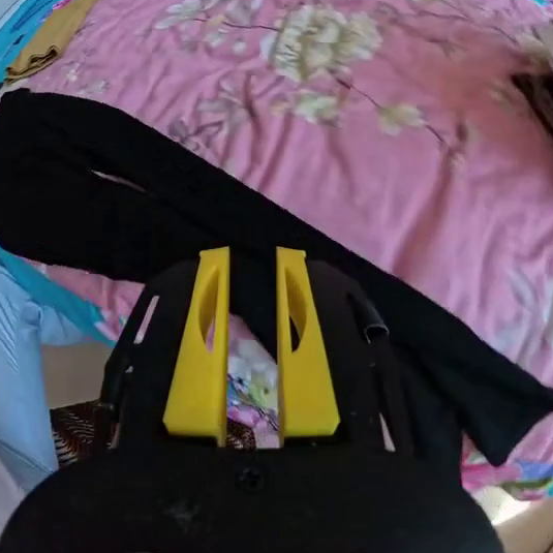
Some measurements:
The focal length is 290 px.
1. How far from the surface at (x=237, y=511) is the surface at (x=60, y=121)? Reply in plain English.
The distance is about 54.1 cm.
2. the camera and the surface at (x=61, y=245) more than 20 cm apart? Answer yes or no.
Yes.
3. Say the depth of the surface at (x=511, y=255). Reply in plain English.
About 25.8 cm.
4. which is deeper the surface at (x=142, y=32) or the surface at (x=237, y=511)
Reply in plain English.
My answer is the surface at (x=142, y=32).
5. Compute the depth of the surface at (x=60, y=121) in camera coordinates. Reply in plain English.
Looks like 34.6 cm.
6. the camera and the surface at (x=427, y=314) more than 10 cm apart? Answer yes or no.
Yes.
